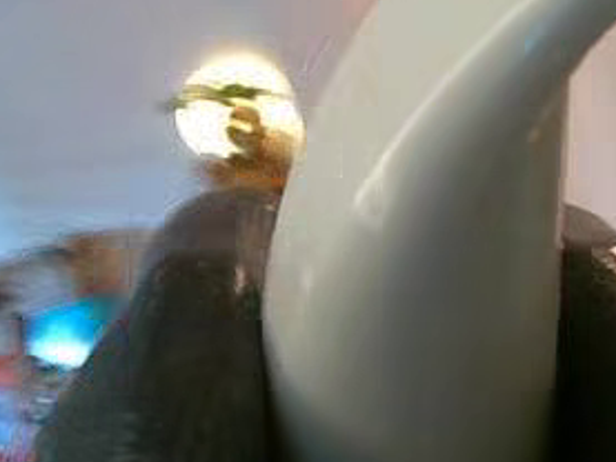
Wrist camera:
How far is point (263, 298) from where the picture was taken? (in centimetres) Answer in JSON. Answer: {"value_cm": 6.4}
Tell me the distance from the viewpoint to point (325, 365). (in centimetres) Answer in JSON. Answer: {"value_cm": 6.3}
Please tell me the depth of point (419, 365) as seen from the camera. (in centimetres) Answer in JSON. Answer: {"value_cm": 6.2}
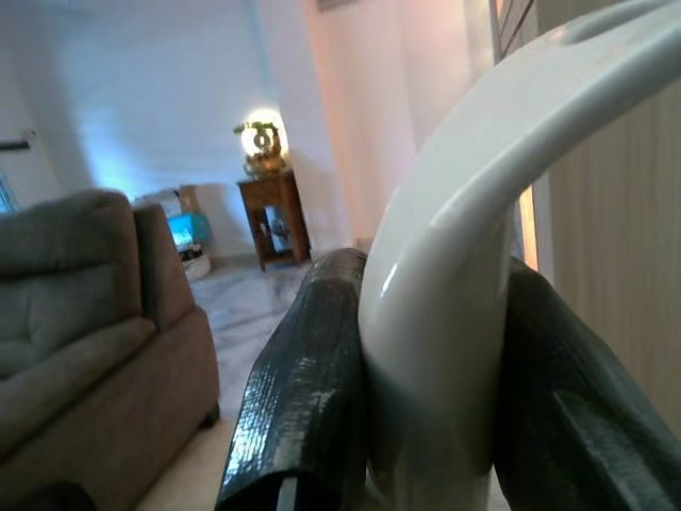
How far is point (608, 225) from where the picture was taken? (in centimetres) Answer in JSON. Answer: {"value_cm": 91.4}
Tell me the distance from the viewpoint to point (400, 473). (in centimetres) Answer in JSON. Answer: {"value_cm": 6.9}
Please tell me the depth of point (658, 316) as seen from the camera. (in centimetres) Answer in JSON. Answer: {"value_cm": 95.9}
